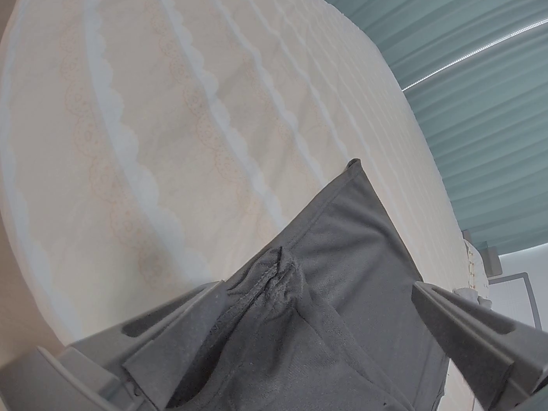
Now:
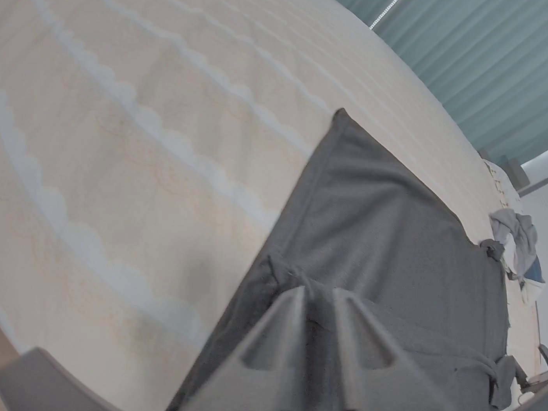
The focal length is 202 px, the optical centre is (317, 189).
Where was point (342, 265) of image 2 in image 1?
[322, 277]
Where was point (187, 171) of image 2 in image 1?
[238, 164]
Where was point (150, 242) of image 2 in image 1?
[196, 205]
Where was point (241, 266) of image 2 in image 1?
[253, 249]
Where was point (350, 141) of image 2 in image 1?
[356, 187]
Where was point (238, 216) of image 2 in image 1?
[262, 212]
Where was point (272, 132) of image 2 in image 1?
[302, 160]
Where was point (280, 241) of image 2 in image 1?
[285, 241]
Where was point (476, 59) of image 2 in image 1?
[486, 148]
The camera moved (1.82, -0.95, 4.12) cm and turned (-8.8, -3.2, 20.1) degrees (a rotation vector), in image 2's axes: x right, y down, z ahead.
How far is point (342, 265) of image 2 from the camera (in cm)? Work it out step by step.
In image 1: (322, 277)
Lens distortion: small
Corrected for the turn = (322, 277) rotated by (8.8, 3.2, -20.1) degrees = (356, 235)
Shift in y = 235 - 265 = -30 px
Pixels from centre = 235 - 189 = 46 px
Depth = (focal length * move down - pixels from centre * move ahead) / shift = (202 * (-0.95) - 46 * 4.12) / (-30) = (-191.9 - 189.52) / (-30) = -381.42 / (-30) = 12.7 cm
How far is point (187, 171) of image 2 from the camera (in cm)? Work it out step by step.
In image 1: (238, 164)
Lens distortion: too large to triangulate
Depth ≈ 10.7 cm
